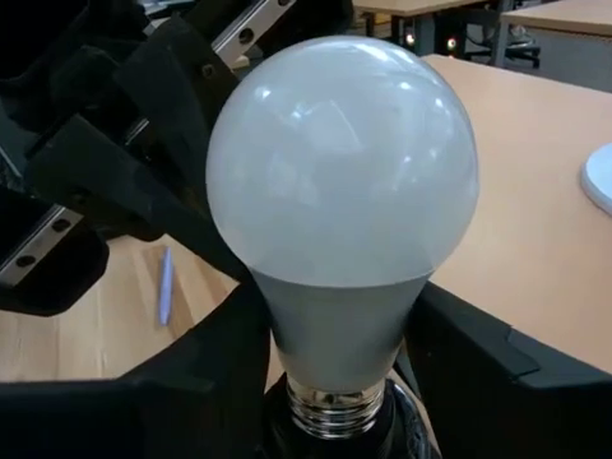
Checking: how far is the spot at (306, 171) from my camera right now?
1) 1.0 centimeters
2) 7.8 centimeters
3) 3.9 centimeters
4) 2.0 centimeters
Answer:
2
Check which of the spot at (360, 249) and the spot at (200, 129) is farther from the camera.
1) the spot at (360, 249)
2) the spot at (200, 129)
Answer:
2
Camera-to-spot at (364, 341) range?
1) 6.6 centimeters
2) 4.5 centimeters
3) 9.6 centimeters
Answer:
3
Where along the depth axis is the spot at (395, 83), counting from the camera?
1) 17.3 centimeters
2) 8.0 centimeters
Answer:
2
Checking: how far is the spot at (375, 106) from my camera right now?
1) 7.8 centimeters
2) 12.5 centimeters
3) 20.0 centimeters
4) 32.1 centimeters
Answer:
1
